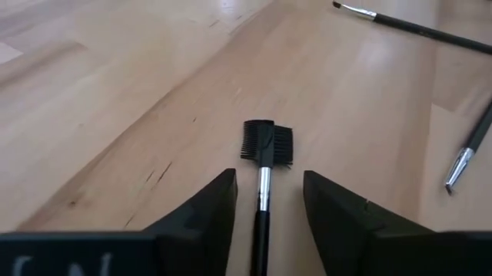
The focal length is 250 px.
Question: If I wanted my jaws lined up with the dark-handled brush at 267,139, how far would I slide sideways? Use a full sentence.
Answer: The left/right gap between the gripper fingers and the dark-handled brush at 267,139 measures 0.1in left.

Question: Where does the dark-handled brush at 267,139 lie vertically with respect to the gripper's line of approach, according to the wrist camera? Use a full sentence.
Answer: In end-effector coordinates, the vertical delta from the gripper's pointing axis to the dark-handled brush at 267,139 is 0.8in up.

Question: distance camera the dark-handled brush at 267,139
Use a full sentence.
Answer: From the viewpoint of this photo, the dark-handled brush at 267,139 is 4.1in away.

